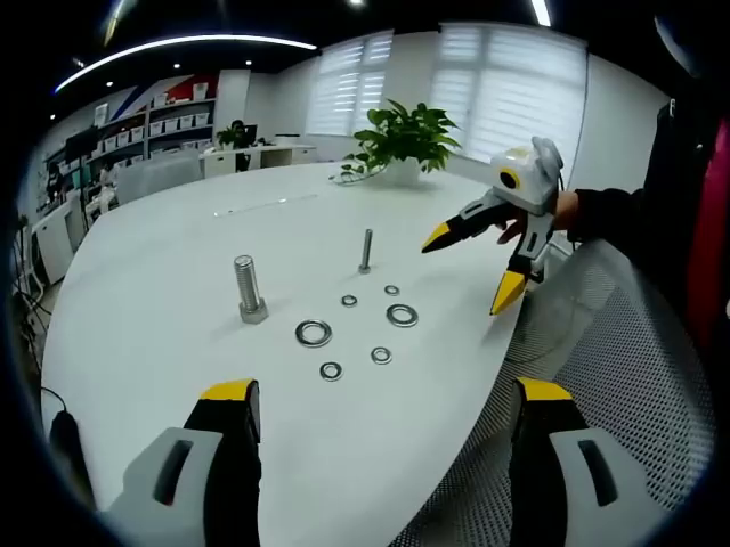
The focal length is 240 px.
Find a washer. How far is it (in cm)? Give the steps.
Pixel: (310, 342)
Opposite edges: (295, 333), (331, 333)
Size in pixels = 331 - 295 = 36 px
Actual size ~ 3.5 cm
Distance = focal length * actual size / size in pixels = 240 * 3.5 / 36 = 23.3 cm
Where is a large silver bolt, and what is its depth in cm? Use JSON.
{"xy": [252, 307], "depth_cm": 21.3}
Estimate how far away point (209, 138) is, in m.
3.535
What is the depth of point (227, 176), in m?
0.852
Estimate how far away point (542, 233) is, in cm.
21.4
